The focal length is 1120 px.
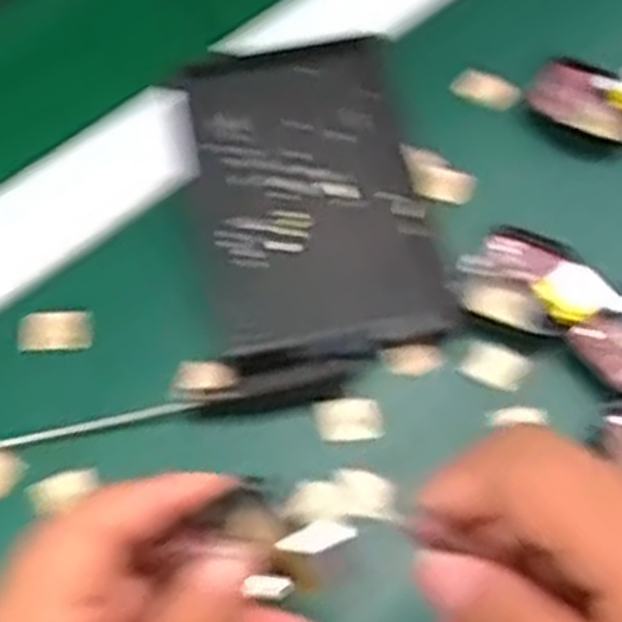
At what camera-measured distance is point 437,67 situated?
0.478m

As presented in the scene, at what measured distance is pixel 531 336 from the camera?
1.361ft

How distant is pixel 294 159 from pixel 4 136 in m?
0.481

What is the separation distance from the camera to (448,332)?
42.3 cm

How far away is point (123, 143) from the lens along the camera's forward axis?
453mm

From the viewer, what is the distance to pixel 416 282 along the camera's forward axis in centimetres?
42.1

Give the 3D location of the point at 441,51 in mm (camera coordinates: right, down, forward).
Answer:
(57, -112, 474)

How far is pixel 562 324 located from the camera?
0.414 m

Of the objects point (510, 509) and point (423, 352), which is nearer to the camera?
point (510, 509)

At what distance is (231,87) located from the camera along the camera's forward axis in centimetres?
46.0

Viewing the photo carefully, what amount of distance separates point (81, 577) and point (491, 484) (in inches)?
4.48

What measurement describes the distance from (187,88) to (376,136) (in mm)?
81

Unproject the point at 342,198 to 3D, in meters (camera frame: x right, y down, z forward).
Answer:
(0.012, -0.045, 0.438)

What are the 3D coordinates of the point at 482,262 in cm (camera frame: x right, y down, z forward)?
(6.6, -1.9, 42.9)

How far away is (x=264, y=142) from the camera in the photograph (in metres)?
0.449

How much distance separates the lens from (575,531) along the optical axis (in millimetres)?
275

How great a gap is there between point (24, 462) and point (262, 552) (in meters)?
0.112

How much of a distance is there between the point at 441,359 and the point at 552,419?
0.045 m

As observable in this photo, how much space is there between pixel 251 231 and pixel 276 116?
5.7cm
